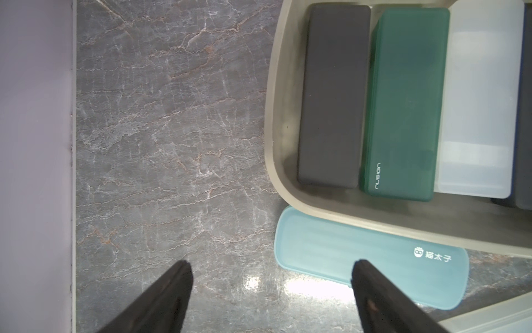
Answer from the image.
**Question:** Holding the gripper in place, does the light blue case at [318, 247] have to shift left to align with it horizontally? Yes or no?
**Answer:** Yes.

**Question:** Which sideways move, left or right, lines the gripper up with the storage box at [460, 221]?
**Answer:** Right.

